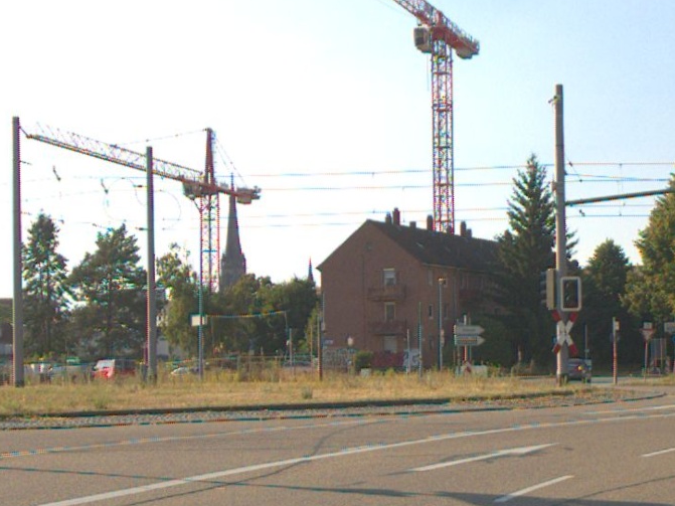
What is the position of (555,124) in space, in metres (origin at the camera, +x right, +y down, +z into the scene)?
(6.53, -3.67, 48.53)

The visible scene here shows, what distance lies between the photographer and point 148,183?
62.0 meters

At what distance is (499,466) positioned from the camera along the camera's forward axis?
20039 mm

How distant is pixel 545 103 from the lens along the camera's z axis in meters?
49.0

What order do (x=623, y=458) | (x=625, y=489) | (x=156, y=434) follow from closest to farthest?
(x=625, y=489) < (x=623, y=458) < (x=156, y=434)

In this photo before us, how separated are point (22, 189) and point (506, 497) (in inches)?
1559

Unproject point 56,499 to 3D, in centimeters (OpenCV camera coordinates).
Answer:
(-286, 240, 1658)

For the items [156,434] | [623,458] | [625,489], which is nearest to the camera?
[625,489]

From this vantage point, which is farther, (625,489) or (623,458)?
(623,458)

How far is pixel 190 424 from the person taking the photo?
2977 centimetres

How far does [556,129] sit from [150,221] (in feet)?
63.3

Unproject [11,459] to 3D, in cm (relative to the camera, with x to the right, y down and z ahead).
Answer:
(-441, 266, 2210)

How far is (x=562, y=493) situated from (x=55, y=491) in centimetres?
538

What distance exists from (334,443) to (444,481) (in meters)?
6.34

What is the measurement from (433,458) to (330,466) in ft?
6.24

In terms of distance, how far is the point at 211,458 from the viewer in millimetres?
21764

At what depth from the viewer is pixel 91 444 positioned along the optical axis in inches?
980

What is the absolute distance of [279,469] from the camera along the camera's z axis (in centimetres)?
2009

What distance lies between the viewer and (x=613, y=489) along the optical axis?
17.2 m

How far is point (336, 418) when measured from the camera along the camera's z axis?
102 ft

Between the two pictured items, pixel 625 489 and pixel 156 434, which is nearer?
pixel 625 489

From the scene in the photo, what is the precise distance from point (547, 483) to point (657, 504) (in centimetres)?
252
